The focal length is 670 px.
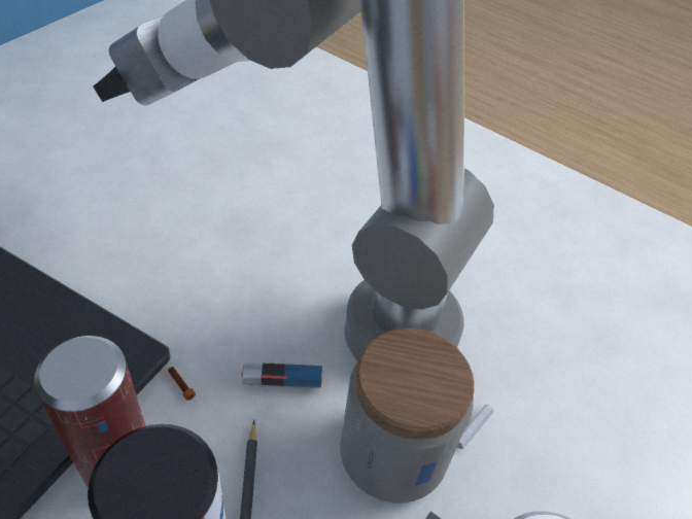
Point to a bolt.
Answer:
(181, 384)

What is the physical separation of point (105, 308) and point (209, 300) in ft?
0.301

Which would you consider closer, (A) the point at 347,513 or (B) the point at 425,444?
(B) the point at 425,444

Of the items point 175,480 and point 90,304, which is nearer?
point 175,480

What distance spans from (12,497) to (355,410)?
252 mm

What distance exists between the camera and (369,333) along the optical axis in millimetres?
558

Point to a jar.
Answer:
(405, 414)

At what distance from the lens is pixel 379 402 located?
1.396 ft

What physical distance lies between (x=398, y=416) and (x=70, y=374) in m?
0.201

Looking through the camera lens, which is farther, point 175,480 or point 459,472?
point 459,472

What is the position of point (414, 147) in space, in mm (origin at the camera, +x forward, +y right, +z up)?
(419, 43, 70)

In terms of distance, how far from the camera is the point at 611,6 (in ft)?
8.321

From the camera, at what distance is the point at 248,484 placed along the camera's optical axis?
492 millimetres

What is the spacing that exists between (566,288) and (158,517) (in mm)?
443

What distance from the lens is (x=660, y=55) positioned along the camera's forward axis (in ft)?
7.625

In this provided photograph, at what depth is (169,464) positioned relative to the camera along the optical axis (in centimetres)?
39.2

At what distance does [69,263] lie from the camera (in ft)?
2.060

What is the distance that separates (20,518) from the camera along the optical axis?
0.469m

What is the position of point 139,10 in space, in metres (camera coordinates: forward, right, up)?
(0.940, -0.291, 0.351)

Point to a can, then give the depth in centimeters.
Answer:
[88,398], 39.0 centimeters
